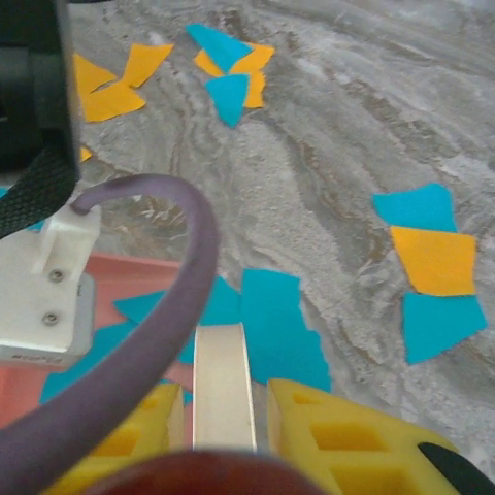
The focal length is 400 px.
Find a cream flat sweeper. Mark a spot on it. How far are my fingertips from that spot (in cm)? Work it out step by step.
Where the fingertips would meet: pixel (224, 400), depth ~ 9.3 cm
Cream flat sweeper: pixel (223, 381), depth ~ 8.8 cm
Ahead = object depth - fingertip depth = 8.8 - 9.3 = -0.5 cm
Right of the fingertips ~ 0.0 cm
Down from the fingertips ~ -0.6 cm
Total distance = sqrt(ahead**2 + right**2 + down**2) = sqrt((-0.5)**2 + 0.0**2 + (-0.6)**2) = 0.8 cm
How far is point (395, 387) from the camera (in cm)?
26.6
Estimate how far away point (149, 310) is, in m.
0.279
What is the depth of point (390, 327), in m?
0.284
